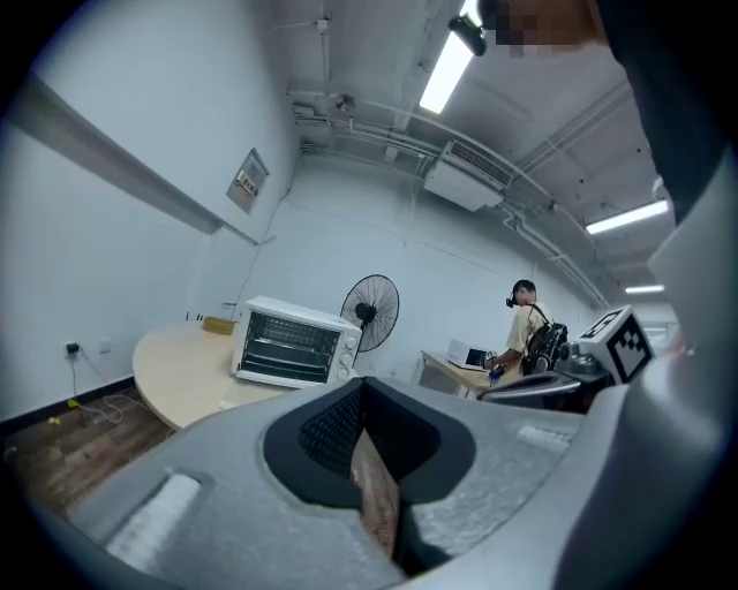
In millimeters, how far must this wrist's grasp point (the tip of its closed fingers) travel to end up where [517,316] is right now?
1441

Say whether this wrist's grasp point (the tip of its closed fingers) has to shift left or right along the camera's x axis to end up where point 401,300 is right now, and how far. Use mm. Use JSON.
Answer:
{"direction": "right", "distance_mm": 465}

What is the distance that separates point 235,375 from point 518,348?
1.582m

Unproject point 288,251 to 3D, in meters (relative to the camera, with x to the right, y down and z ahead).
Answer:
(-0.963, -0.511, 2.075)

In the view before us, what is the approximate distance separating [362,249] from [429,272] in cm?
94.9

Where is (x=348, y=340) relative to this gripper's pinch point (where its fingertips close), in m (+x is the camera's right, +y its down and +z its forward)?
(-0.068, 0.126, 0.517)

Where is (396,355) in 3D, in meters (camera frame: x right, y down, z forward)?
(0.404, 0.829, 2.176)

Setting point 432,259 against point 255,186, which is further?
point 432,259

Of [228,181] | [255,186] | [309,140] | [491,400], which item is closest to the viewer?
[491,400]

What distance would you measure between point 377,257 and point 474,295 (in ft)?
5.051

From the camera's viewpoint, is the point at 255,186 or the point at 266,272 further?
the point at 266,272

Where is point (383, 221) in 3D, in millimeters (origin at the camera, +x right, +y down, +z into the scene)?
(247, -947, 2241)

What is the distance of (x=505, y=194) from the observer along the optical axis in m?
1.774

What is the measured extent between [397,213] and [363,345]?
1772 millimetres

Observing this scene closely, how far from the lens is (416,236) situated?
2.276 m

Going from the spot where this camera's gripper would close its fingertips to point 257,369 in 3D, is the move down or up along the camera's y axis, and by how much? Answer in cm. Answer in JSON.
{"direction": "down", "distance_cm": 22.2}

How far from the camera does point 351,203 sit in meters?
2.211

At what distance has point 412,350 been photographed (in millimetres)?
2200

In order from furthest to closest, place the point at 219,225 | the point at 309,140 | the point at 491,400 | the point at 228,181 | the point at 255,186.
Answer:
the point at 309,140 → the point at 255,186 → the point at 219,225 → the point at 228,181 → the point at 491,400

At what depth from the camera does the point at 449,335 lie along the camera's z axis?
2.261 m

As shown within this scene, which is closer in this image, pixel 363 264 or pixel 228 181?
pixel 228 181

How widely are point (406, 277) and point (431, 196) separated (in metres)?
1.315

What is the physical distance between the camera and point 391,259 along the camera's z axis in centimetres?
222.3

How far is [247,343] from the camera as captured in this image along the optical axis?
52.7 cm

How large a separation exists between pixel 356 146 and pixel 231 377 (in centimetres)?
300.2

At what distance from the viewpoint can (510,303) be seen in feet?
4.340

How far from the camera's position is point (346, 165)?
2.210 metres
